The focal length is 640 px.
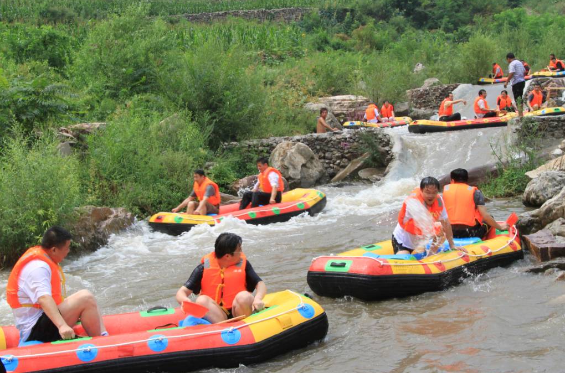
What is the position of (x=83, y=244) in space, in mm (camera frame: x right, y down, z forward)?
(-3148, 917, 10085)

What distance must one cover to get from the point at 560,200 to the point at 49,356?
7.09 m

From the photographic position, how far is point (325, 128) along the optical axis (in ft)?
55.8

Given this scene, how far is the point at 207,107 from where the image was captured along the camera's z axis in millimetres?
15682

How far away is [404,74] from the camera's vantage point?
25445mm

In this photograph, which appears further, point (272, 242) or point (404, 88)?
point (404, 88)

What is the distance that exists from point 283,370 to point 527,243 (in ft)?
14.2

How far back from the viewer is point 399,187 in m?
13.7

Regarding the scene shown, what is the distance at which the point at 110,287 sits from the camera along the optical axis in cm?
823

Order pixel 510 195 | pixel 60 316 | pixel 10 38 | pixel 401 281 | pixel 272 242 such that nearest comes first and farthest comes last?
pixel 60 316, pixel 401 281, pixel 272 242, pixel 510 195, pixel 10 38

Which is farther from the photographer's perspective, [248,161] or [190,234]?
[248,161]

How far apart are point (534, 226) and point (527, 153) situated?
3.79 meters

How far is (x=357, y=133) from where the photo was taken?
1578cm

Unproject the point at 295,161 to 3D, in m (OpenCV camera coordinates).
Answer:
(0.30, -0.57, 14.79)

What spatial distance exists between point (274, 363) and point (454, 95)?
19.3 m

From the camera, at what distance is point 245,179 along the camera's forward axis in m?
14.0

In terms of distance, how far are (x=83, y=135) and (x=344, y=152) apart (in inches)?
244

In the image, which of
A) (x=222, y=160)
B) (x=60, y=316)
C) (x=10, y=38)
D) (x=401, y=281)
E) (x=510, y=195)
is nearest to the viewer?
(x=60, y=316)

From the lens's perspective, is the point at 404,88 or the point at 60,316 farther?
the point at 404,88

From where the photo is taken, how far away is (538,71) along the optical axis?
80.5 ft

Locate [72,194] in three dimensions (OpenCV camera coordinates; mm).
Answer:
(-3270, 125, 9894)

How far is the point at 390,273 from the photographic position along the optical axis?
667 cm

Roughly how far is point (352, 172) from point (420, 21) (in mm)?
28187
